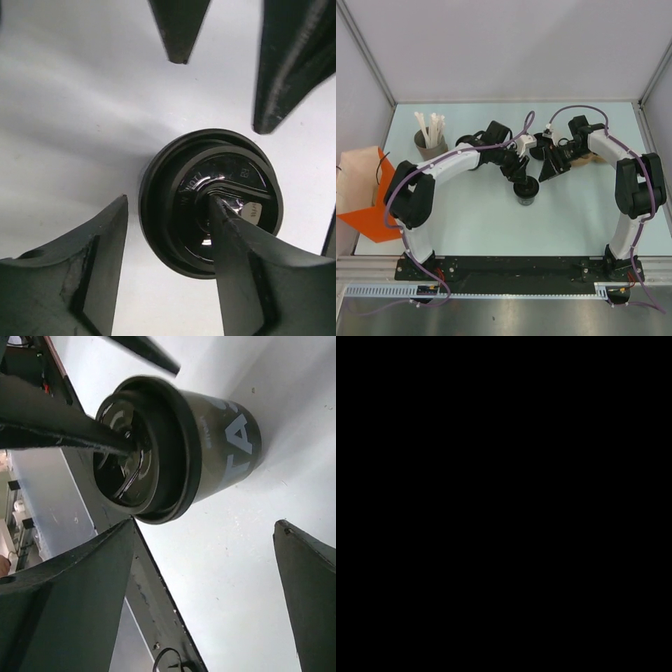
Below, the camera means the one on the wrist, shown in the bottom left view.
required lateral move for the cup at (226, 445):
right
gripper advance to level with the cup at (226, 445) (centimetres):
5.7
